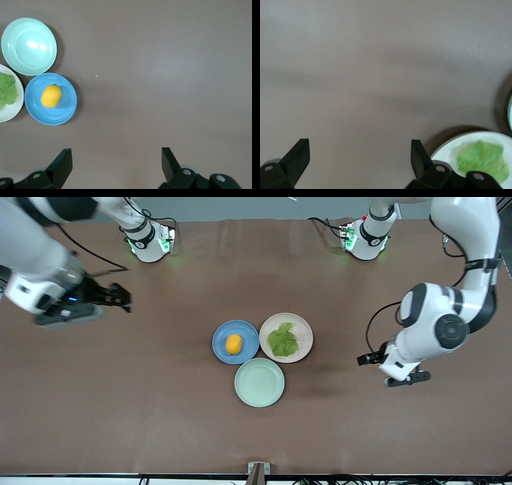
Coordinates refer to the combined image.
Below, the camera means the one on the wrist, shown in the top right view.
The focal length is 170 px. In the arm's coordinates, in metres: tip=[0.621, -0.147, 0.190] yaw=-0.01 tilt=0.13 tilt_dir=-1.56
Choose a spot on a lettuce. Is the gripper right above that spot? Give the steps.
Lettuce: at (481, 158)
Going straight down, the gripper lands at: (365, 93)
Offset right in the picture ≈ 0.247 m
Offset up in the picture ≈ -0.147 m
Picture right, in the arm's axes = (cos(yaw), sin(yaw)) = (cos(-0.01), sin(-0.01)) = (1.000, -0.010)
Picture up, in the arm's axes = (-sin(yaw), cos(yaw)) = (0.010, 1.000)
Move = offset right · picture right + offset up · picture up = 0.247 · (1.000, -0.010) + (-0.147) · (0.010, 1.000) = (0.246, -0.149) m
Goal = tip + move = (0.621, -0.147) + (0.246, -0.149) = (0.867, -0.296) m
Length of the move = √(0.246² + (-0.149)²) = 0.288 m
Lined up (within 0.02 m)? 0.288 ≥ 0.02, so no
